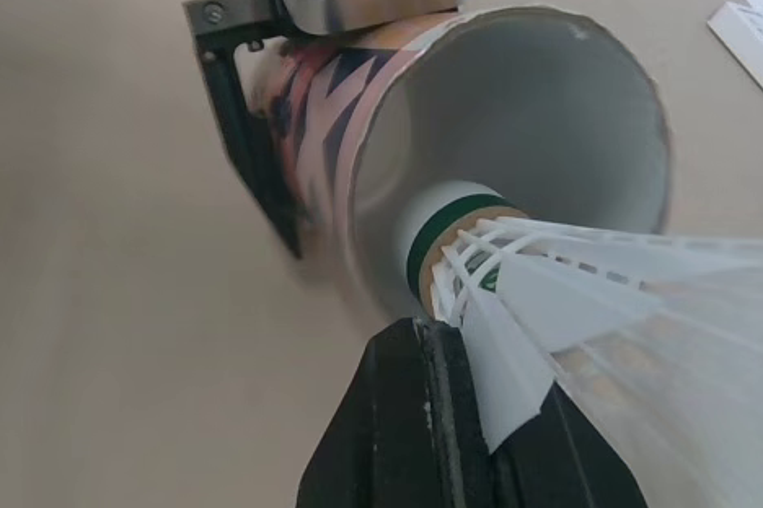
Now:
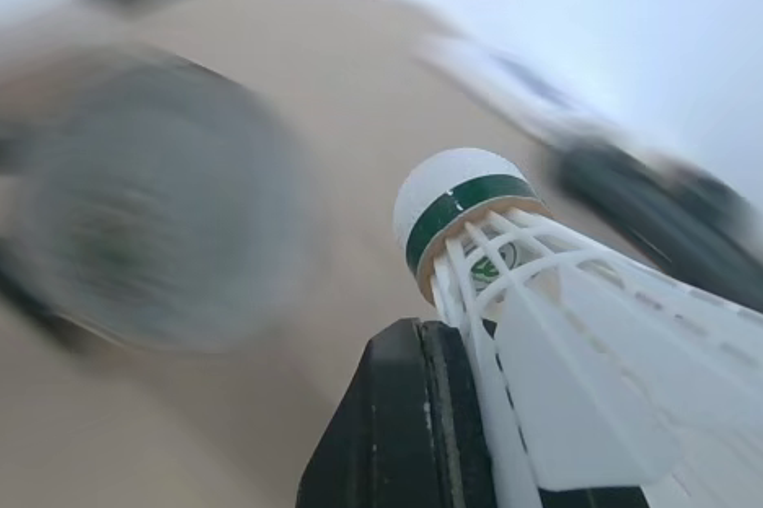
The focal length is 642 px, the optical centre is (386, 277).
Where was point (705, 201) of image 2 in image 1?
out of view
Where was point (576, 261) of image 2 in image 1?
moved
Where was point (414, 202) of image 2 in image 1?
moved
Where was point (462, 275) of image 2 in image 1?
moved
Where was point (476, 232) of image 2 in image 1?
moved
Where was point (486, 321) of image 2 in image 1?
moved
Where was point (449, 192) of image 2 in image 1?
moved
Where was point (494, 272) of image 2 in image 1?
moved
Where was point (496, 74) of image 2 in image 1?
out of view
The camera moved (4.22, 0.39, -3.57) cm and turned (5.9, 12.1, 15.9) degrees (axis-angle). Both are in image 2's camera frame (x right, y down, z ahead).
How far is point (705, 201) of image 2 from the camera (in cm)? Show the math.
Match in image 1: out of view, so can't triangulate
Estimated depth ≈ 52.3 cm
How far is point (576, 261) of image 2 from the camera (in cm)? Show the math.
Match in image 1: it moved, so can't triangulate
Estimated depth ≈ 8.8 cm
